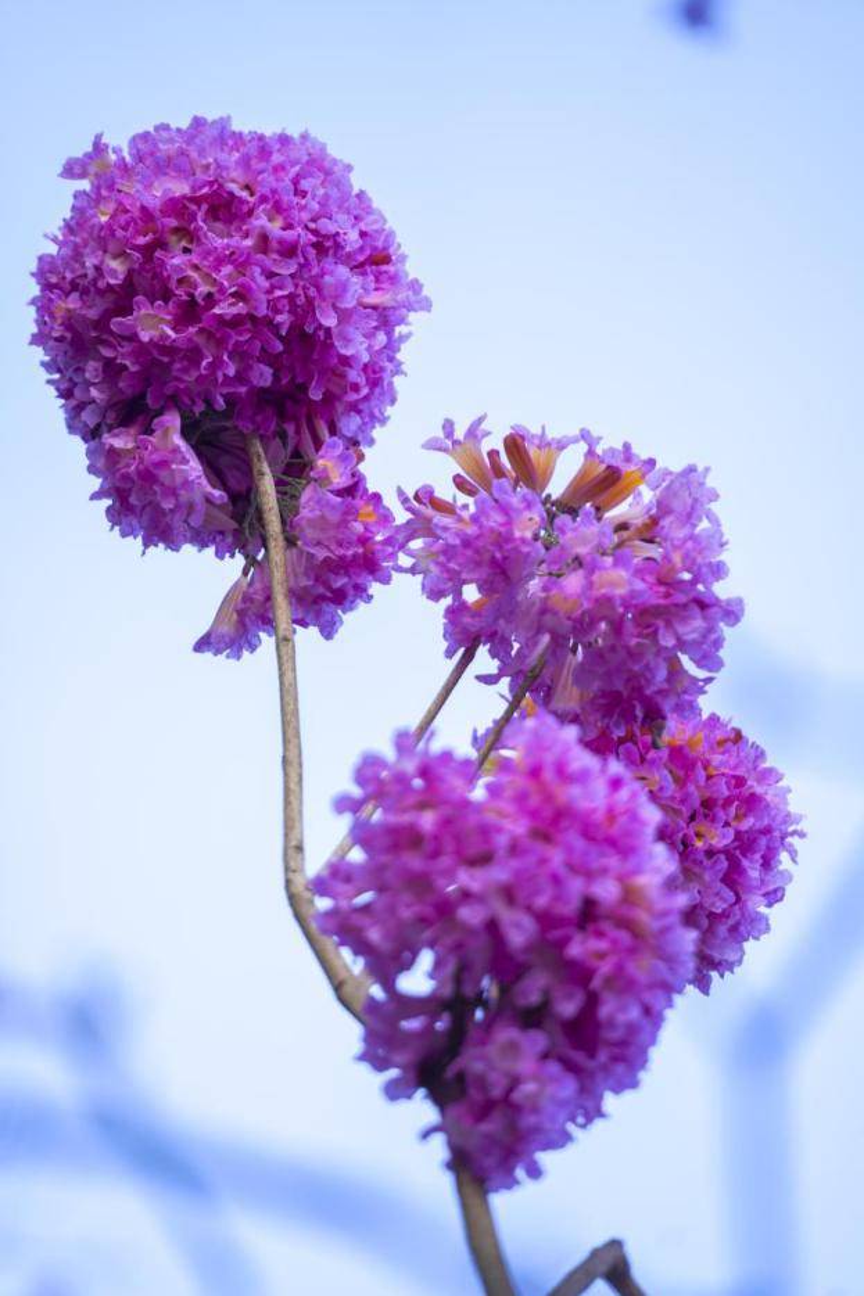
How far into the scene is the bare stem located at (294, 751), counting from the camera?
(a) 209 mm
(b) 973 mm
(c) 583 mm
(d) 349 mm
b
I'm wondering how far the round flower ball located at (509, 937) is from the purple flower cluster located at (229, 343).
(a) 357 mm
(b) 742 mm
a
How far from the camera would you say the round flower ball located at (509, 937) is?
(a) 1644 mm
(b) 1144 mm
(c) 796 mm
c
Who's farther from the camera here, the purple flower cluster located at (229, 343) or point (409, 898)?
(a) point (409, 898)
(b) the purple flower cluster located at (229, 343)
b
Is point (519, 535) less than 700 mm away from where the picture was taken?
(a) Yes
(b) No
b
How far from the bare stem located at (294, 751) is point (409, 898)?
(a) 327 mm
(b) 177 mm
b
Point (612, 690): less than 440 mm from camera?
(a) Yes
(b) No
b
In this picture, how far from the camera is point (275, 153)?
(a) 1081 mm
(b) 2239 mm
a
